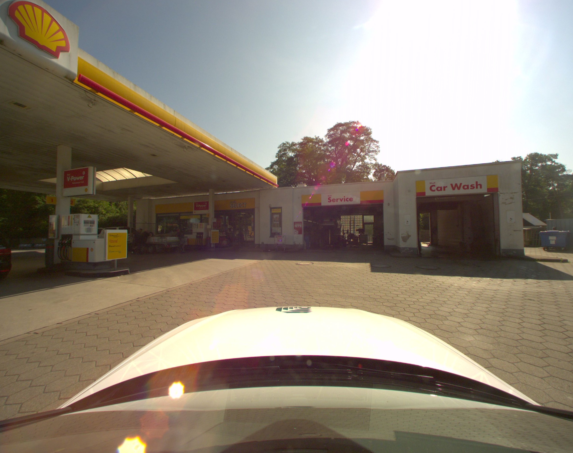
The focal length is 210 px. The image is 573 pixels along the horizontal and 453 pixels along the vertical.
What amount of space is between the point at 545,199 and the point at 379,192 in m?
91.9

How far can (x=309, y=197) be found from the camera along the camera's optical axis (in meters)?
15.3

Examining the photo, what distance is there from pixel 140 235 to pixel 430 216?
23893 mm

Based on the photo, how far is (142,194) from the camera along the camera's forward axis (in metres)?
18.5

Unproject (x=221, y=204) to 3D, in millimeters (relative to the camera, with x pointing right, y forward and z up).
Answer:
(-5724, 17715, 1709)

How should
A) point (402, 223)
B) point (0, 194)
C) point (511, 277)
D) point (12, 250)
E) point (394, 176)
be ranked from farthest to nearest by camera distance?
point (0, 194) → point (394, 176) → point (402, 223) → point (12, 250) → point (511, 277)

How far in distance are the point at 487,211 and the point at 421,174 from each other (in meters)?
4.72

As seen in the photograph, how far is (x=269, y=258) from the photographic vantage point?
11.0m

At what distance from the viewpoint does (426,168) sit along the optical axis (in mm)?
11278

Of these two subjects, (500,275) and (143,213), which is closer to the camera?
(500,275)

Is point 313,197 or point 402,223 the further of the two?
point 313,197

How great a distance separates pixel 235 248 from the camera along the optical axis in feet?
53.9

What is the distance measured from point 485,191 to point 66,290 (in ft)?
53.5

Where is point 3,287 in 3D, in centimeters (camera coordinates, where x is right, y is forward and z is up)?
(-768, 573, -165)

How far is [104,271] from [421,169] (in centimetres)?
1448

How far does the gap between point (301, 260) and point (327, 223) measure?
25.4ft

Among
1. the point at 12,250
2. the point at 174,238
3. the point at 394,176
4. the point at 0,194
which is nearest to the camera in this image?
the point at 12,250

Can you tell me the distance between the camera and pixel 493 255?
35.1 ft

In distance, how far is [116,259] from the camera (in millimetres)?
7285

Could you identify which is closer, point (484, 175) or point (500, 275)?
point (500, 275)

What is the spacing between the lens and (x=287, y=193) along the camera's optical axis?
15.6 metres

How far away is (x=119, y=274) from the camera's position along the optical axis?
7.13 m

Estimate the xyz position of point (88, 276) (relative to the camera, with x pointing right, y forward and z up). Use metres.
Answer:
(-6.44, 6.83, -1.60)
